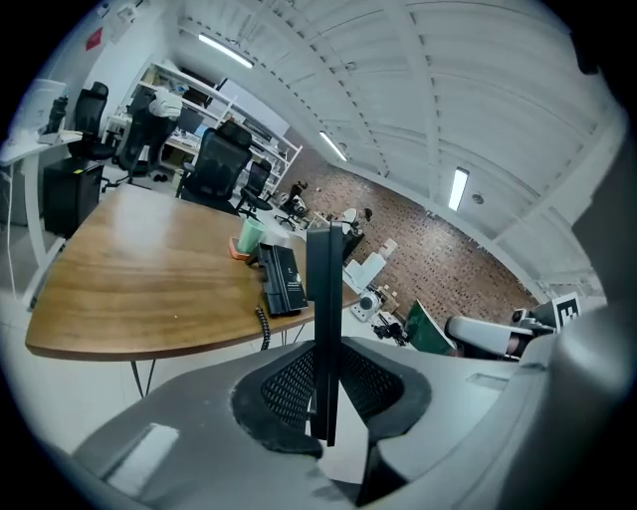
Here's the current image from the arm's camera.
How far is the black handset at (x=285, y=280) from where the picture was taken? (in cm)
The black handset at (x=285, y=280) sits about 35.4 cm away.
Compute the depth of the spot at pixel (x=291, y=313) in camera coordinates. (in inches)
About 13.7 in.
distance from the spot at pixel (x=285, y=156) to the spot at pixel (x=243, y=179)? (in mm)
Close to 1359 mm.
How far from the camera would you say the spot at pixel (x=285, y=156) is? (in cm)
It's 326.2 cm away.
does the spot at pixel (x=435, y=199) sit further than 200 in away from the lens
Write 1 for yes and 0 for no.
0
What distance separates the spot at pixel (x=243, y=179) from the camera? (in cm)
254.5 cm.
